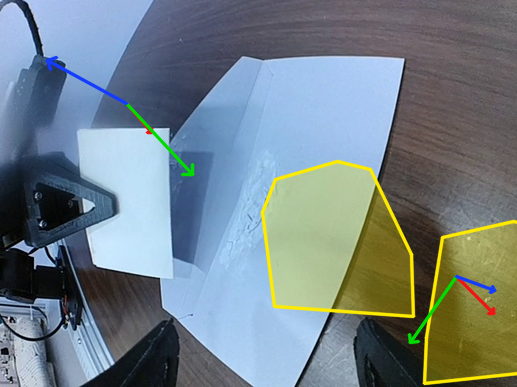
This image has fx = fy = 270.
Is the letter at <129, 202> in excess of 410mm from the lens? no
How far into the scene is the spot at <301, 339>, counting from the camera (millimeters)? 138mm
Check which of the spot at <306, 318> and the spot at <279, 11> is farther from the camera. the spot at <279, 11>
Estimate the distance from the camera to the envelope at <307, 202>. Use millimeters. 155mm
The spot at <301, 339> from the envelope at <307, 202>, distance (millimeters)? 79mm
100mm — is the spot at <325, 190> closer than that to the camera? no
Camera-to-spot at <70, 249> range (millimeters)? 434mm
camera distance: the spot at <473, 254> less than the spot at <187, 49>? yes
